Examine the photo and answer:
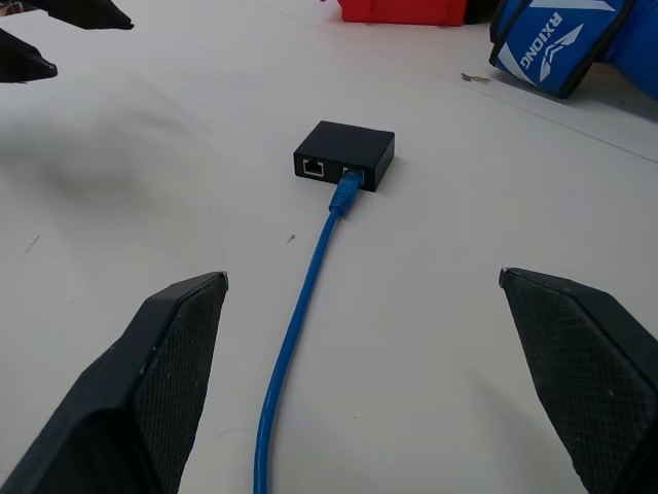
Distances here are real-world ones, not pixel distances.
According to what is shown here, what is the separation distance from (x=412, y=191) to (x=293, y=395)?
0.467 ft

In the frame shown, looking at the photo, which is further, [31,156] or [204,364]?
[31,156]

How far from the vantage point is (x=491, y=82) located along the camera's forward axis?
1.157ft

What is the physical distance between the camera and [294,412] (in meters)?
0.152

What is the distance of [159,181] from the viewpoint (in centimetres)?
26.8

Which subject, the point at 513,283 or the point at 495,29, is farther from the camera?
the point at 495,29

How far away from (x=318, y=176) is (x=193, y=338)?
188 millimetres

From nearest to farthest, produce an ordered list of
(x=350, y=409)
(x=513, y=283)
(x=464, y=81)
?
(x=513, y=283) → (x=350, y=409) → (x=464, y=81)

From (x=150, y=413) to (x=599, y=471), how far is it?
73 millimetres

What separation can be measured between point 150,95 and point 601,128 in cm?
36.9

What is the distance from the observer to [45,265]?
0.220 meters

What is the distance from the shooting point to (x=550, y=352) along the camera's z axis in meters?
0.080

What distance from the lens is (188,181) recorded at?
0.267m

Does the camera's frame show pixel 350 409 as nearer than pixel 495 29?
Yes

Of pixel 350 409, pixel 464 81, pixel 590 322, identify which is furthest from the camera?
pixel 464 81

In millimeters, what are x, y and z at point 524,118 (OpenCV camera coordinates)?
(156, -99, 312)

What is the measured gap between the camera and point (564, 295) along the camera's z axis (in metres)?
0.075

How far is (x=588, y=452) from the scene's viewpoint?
69 mm

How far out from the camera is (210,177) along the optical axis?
269mm

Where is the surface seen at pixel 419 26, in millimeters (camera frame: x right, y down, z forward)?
(109, -250, 456)

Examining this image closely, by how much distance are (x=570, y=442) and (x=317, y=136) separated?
0.223m

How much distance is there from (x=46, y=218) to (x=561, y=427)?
282mm

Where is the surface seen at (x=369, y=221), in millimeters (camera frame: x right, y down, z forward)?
(26, -14, 228)
